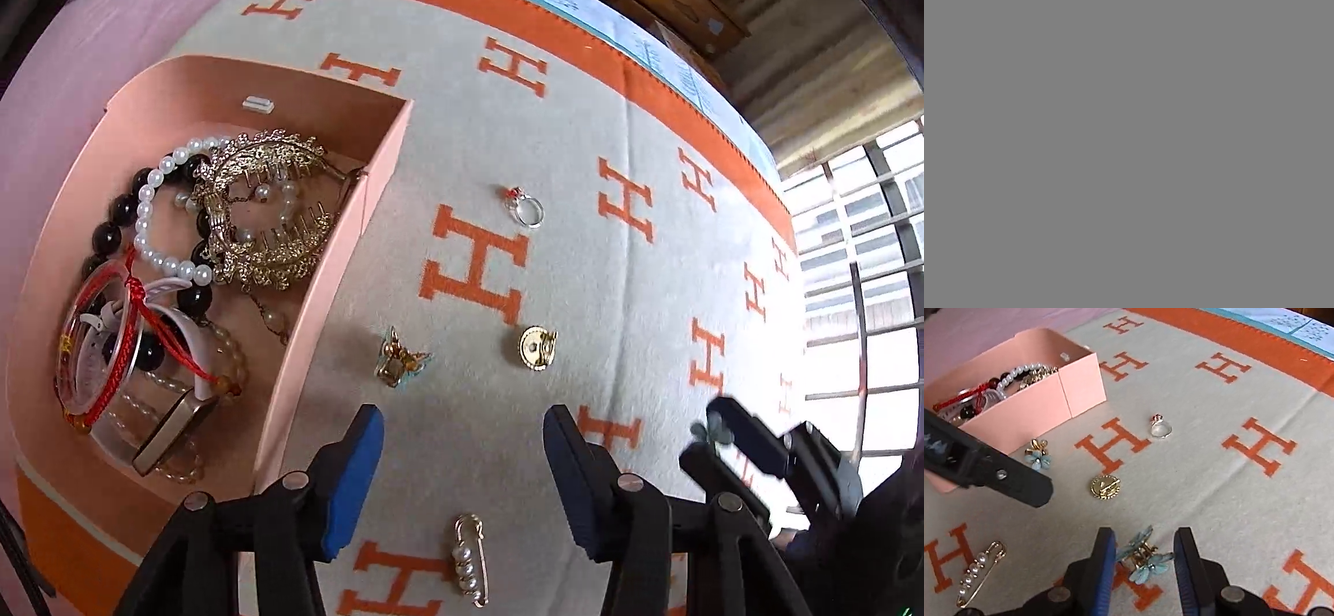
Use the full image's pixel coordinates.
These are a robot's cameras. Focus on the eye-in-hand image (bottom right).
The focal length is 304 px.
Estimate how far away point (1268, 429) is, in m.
0.23
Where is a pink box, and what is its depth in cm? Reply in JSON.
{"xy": [1073, 394], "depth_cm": 24.5}
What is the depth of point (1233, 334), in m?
0.34
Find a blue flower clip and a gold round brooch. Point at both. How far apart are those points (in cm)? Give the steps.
Blue flower clip: pixel (1039, 456), depth: about 21.4 cm
Gold round brooch: pixel (1105, 487), depth: about 19.9 cm
Difference across the image: about 5.6 cm
Depth difference = 21.4 - 19.9 = 1.5 cm
Total distance = sqrt(difference across the image^2 + depth difference^2) = sqrt(5.6^2 + 1.5^2) = 5.8 cm
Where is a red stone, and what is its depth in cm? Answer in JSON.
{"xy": [1160, 427], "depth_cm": 23.9}
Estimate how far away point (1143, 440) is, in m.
0.23
